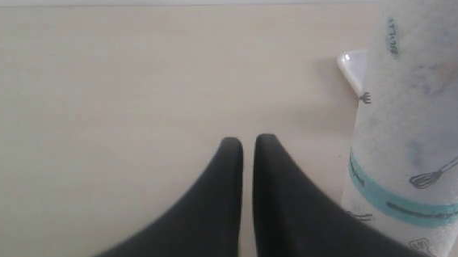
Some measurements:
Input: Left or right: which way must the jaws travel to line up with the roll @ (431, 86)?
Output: right
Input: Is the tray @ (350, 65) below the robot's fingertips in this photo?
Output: no
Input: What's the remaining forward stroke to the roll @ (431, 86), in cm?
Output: approximately 8.2 cm
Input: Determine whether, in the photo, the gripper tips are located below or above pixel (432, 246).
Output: above
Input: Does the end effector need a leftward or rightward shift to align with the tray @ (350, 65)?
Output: right
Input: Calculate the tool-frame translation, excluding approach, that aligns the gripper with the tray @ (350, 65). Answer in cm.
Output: right: 12.7 cm; down: 9.0 cm
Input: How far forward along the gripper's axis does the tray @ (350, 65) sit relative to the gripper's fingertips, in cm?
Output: approximately 37.2 cm
